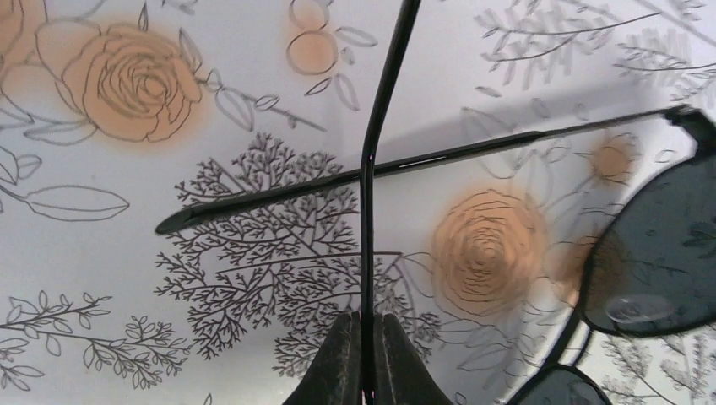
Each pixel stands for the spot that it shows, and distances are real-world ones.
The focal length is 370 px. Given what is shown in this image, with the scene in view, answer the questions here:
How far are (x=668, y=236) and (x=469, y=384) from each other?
9.0 centimetres

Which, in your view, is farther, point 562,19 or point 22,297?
point 562,19

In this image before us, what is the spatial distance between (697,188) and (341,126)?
131mm

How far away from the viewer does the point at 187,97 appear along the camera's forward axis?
3.48 inches

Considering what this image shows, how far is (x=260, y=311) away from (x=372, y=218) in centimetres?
3.9

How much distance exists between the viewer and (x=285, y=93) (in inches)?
3.70

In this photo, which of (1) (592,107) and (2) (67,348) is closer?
(2) (67,348)

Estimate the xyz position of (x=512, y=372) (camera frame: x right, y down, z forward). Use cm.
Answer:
(5.0, 5.6, 11.9)

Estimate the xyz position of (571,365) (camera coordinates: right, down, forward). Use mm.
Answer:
(73, 57, 125)

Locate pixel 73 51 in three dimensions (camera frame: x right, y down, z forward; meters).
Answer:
(-0.065, -0.034, 0.082)

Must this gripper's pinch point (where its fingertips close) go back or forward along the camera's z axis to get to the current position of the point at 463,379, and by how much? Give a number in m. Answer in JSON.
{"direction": "forward", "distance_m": 0.019}

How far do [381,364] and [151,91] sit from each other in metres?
0.080

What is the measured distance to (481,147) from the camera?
10.9 cm

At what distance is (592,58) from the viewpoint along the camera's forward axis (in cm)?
11.6

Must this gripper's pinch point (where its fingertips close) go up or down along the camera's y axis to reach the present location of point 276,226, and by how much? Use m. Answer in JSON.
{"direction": "up", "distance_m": 0.028}

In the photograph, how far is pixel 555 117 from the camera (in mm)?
114

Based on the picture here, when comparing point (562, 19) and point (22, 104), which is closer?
point (22, 104)

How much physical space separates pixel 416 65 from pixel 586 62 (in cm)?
5.9

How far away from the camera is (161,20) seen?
8.5 centimetres

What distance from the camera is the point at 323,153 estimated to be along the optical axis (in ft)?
0.320

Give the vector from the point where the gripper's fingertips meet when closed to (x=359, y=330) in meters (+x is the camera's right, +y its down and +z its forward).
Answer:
(-0.002, -0.004, -0.009)

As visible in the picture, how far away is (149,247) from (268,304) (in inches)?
1.30

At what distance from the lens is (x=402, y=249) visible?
0.346ft

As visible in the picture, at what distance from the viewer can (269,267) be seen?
0.097m

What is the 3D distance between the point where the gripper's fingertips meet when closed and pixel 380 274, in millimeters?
17
